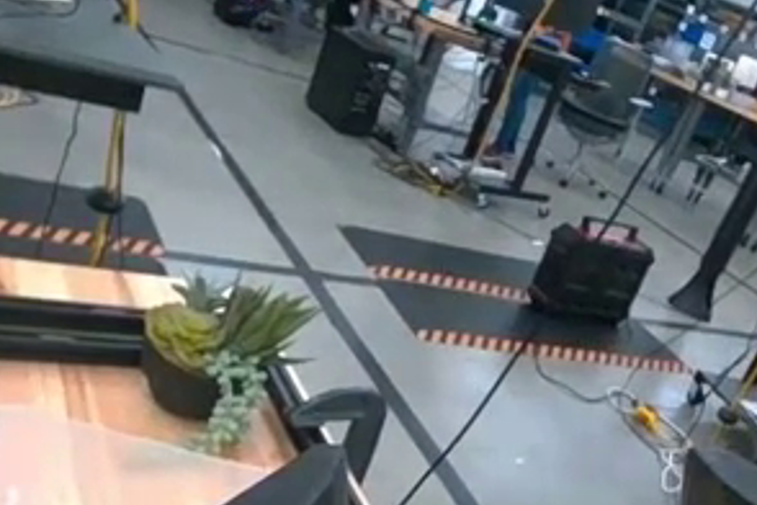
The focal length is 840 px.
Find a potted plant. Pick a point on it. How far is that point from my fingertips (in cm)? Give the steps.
Where the fingertips would meet: pixel (526, 477), depth ~ 10.9 cm
Potted plant: pixel (222, 333), depth ~ 69.1 cm
Ahead = object depth - fingertip depth = 69.1 - 10.9 = 58.2 cm
Right of the fingertips ~ -19.3 cm
Down from the fingertips ~ -1.9 cm
Distance = sqrt(ahead**2 + right**2 + down**2) = sqrt(58.2**2 + (-19.3)**2 + (-1.9)**2) = 61.3 cm
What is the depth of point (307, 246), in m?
3.48
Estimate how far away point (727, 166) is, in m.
5.35
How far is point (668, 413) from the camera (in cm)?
329.0
